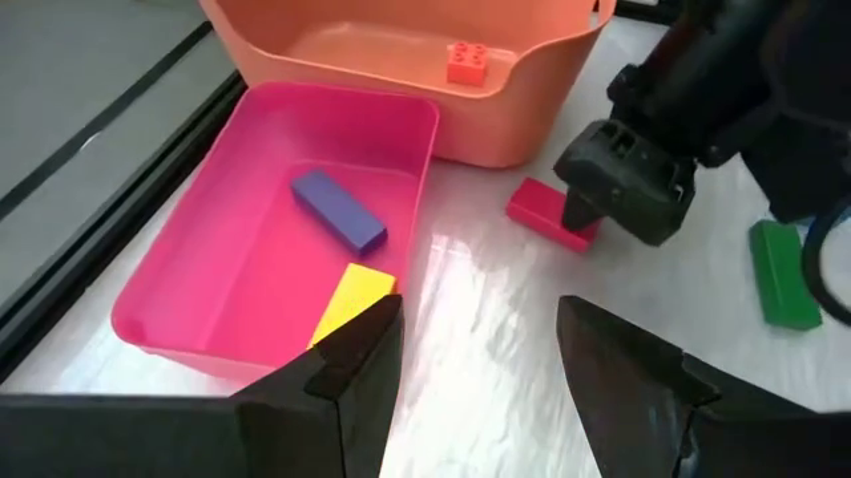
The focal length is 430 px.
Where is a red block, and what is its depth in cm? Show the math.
Location: (468, 55)
Edge pixels: (465, 83), (469, 44)
Size in pixels = √((469 - 465)² + (83 - 44)²) = 39 px
Physical size ≈ 3.6 cm
Depth = focal length · physical size / size in pixels = 430 · 3.6 / 39 = 39.7 cm
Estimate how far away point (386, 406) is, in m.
0.087
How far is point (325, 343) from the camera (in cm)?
7.9
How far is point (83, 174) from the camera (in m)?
1.415
